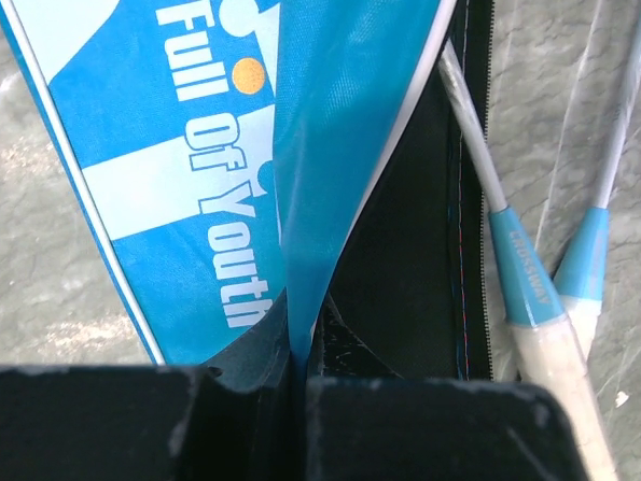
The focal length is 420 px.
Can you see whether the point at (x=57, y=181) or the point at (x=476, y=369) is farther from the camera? the point at (x=476, y=369)
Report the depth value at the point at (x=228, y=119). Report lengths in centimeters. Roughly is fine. roughly 17 cm
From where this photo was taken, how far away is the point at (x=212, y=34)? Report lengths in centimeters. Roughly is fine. roughly 16 cm
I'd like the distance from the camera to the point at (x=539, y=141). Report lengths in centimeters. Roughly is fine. roughly 20 cm
